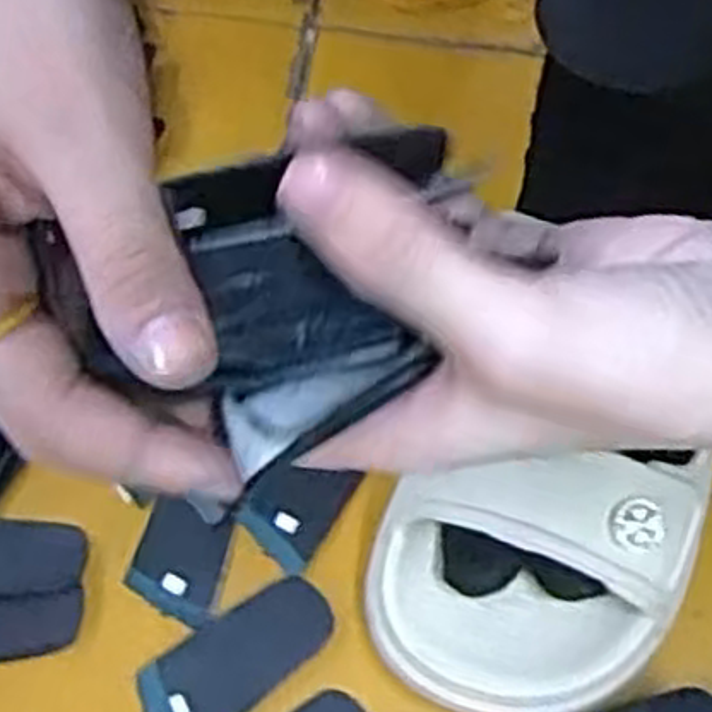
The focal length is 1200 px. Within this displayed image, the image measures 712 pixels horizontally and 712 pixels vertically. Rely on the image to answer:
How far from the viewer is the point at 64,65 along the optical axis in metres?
0.226

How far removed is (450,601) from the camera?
0.400 metres

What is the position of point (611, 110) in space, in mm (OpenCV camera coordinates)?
(88, -84, 416)

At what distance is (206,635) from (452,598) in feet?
0.298

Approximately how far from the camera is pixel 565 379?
0.755 feet

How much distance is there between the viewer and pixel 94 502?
17.32 inches

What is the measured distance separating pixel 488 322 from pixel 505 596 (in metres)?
0.192

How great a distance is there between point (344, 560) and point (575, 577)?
0.086 m

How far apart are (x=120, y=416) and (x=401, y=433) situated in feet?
0.201

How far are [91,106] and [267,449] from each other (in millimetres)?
80

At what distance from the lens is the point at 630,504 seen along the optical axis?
0.380 metres

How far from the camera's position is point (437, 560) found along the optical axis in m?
0.404

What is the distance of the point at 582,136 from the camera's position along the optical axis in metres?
0.417

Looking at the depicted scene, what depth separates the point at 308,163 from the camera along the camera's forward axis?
0.754 feet

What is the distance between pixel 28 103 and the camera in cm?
22.5

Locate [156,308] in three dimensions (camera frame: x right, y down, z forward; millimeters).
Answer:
(-36, -9, 217)

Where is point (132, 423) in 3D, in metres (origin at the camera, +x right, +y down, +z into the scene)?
(-0.045, 0.014, 0.240)
